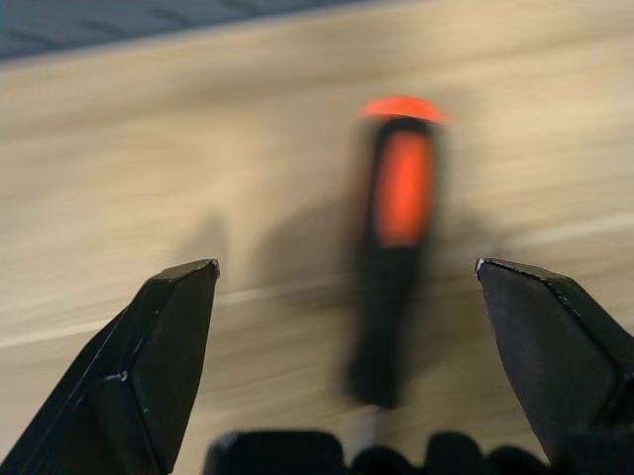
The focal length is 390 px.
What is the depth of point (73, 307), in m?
0.123
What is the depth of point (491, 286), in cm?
9.8
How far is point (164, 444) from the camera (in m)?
0.070
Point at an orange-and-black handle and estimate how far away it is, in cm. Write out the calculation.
Position in the image: (399, 180)
Edge pixels: (382, 406), (404, 96)
Apparent size = sqrt((404 - 382)**2 + (406 - 96)**2) = 311 px
Actual size ~ 8.9 cm
Distance from the camera = focal length * actual size / apparent size = 390 * 8.9 / 311 = 11.2 cm
